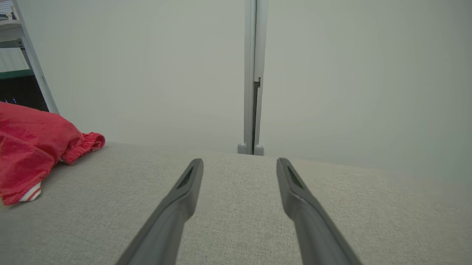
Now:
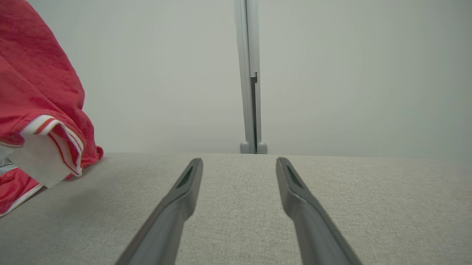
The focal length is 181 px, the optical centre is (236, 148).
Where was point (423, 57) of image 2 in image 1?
[418, 78]
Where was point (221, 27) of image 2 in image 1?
[229, 31]
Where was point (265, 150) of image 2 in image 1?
[262, 152]
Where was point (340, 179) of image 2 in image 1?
[332, 184]
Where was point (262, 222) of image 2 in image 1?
[259, 217]
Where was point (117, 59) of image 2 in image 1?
[124, 50]
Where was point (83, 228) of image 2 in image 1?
[87, 210]
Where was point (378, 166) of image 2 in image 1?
[367, 175]
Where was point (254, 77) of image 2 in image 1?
[257, 82]
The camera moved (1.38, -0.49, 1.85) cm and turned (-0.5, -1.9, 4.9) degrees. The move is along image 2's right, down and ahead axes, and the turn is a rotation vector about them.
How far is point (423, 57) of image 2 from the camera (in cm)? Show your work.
Match in image 1: (418, 78)
Lens distortion: too large to triangulate
Depth by eye ≈ 49.8 cm
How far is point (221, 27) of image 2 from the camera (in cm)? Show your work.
Match in image 1: (229, 31)
Lens distortion: small
With the camera's turn undone = (229, 31) rotated by (0.5, 1.9, -4.9) degrees = (225, 30)
Shift in x = 225 - 221 = 4 px, too small to triangulate
Depth by eye ≈ 57.9 cm
